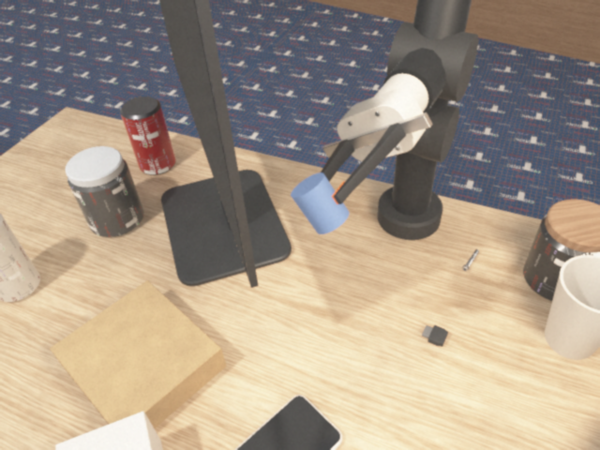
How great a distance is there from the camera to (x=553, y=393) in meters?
0.593

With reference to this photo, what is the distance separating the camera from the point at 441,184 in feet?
6.857

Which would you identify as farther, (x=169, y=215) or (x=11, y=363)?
(x=169, y=215)

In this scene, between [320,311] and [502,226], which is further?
[502,226]

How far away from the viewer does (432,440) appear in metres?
0.563

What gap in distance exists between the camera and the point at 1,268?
67.8 cm

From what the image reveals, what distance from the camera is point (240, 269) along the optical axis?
73.7 centimetres

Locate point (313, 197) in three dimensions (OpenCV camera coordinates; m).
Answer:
(0.011, -0.022, 0.419)

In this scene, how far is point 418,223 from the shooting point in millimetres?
747

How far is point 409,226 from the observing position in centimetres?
74.8

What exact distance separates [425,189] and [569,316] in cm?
24.7

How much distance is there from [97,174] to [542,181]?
6.024 feet

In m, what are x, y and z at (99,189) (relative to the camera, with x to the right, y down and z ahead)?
(-0.285, -0.050, 0.738)

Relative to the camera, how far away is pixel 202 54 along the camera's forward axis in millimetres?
375

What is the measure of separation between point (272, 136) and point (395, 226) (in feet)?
5.573

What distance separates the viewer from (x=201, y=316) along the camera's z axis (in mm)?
694

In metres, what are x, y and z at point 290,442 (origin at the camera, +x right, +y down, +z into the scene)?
(-0.011, 0.235, 0.560)

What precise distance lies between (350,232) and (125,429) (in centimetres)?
41.8

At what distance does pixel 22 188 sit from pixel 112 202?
0.841 feet

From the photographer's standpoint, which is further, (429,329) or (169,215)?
(169,215)

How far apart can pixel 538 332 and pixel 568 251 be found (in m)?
0.110
